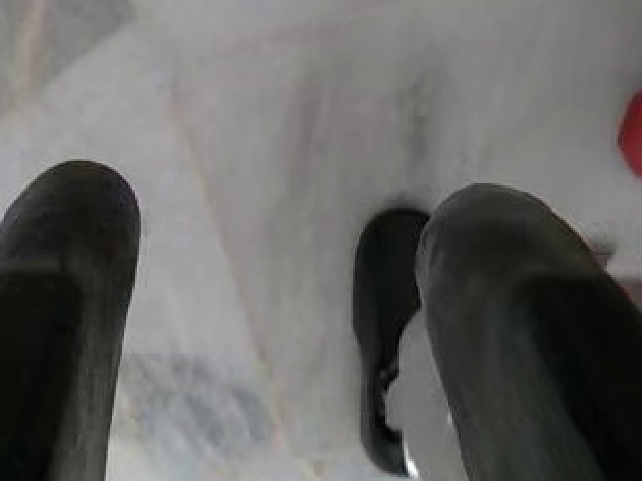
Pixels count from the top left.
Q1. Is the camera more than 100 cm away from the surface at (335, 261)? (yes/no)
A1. no

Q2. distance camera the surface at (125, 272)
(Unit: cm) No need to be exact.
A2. Looks like 9 cm.

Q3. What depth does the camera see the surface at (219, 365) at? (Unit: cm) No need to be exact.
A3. 65 cm, roughly.

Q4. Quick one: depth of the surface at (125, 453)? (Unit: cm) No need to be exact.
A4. It's roughly 66 cm from the lens.

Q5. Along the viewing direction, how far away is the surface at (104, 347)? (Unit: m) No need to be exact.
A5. Estimated at 0.08 m.

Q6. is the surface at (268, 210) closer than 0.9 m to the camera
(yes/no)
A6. yes

